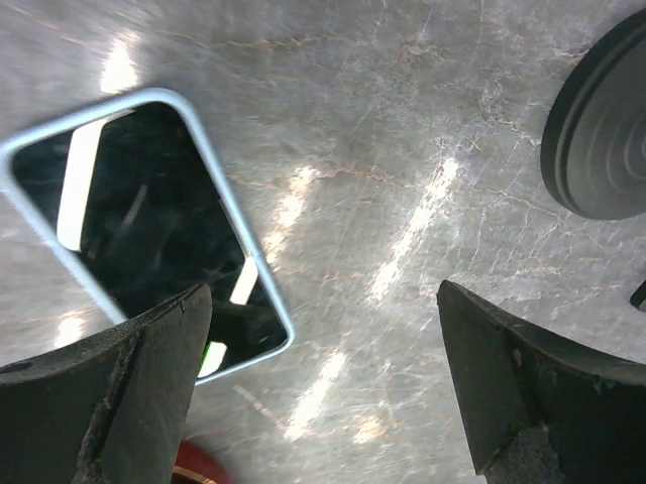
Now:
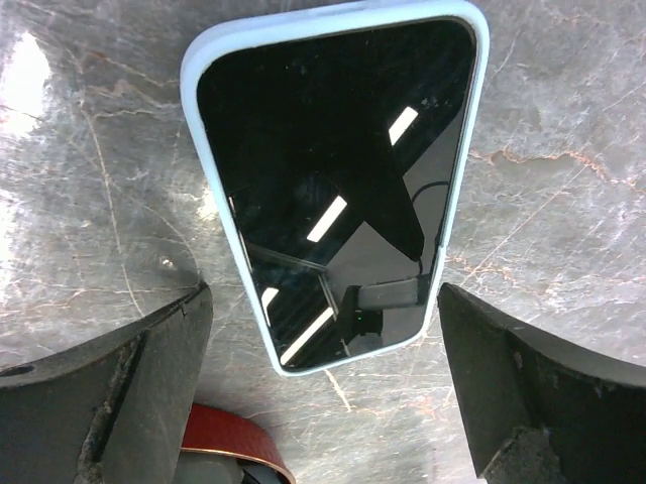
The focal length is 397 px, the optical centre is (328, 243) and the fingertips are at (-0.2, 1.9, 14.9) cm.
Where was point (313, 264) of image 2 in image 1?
[148, 281]
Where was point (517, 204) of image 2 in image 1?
[324, 217]
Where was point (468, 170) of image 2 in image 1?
[258, 197]
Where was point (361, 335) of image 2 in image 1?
[226, 343]
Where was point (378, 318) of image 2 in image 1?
[238, 324]
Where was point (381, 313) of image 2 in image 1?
[240, 320]
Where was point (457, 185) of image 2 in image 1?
[231, 207]
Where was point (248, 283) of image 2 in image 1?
[105, 302]
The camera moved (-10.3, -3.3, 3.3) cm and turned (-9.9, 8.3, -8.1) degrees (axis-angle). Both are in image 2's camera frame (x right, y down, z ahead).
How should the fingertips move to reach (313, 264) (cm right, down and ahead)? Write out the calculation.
Match in image 1: (148, 281)
Lens distortion: small
Corrected for the turn = (148, 281) rotated by (9.9, -8.3, 8.1) degrees = (73, 180)
Disparity in x = 73 - 313 = -240 px
Pixels from centre = 73 - 328 = -255 px
Depth = (focal length × move right - pixels from centre × move ahead) / disparity = (397 × (-10.3) - (-255) × 3.3) / (-240) = (-4089.1 - (-841.5)) / (-240) = -3247.6 / (-240) = 13.5 cm
Right of the camera = (x - centre x) × depth / focal length = (313 - 328) × 13.5 / 397 = -0.5 cm
Down from the camera = (y - centre y) × depth / focal length = (264 - 243) × 13.5 / 397 = 0.7 cm
Offset = (right, down, depth) - fingertips = (-0.5, 0.7, 13.5) - (-0.2, 1.9, 14.9) = (-0.3, -1.2, -1.4) cm
Between the fingers? no
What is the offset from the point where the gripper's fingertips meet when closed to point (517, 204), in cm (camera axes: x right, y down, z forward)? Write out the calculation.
Match in image 1: (324, 217)
Lens distortion: small
Corrected for the turn = (324, 217) rotated by (9.9, -8.3, 8.1) degrees = (274, 142)
Disparity in x = 274 - 517 = -243 px
Pixels from centre = 274 - 328 = -54 px
Depth = (focal length × move right - pixels from centre × move ahead) / disparity = (397 × (-10.3) - (-54) × 3.3) / (-243) = (-4089.1 - (-178.2)) / (-243) = -3910.9 / (-243) = 16.1 cm
Right of the camera = (x - centre x) × depth / focal length = (517 - 328) × 16.1 / 397 = 7.7 cm
Down from the camera = (y - centre y) × depth / focal length = (204 - 243) × 16.1 / 397 = -1.6 cm
Offset = (right, down, depth) - fingertips = (7.7, -1.6, 16.1) - (-0.2, 1.9, 14.9) = (7.9, -3.5, 1.2) cm
Between the fingers? no
